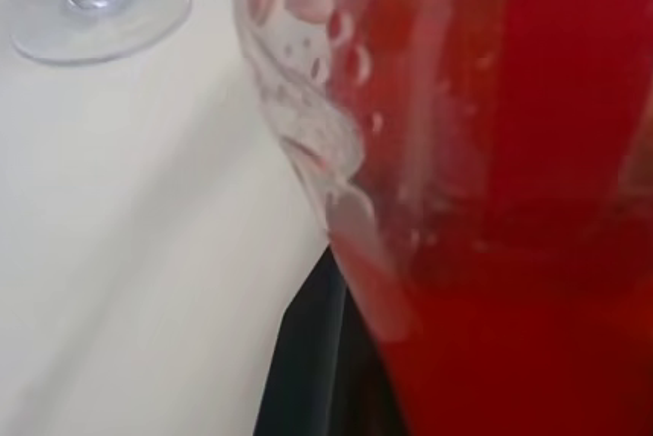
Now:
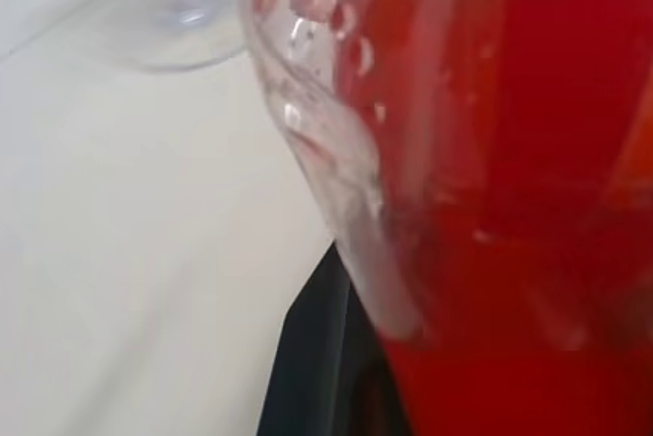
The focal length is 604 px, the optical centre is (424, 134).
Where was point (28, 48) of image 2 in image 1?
out of view
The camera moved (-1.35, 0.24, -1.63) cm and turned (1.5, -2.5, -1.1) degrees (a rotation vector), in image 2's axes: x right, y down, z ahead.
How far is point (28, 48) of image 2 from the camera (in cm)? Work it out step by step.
In image 1: out of view, so can't triangulate
Depth ~ 26.8 cm
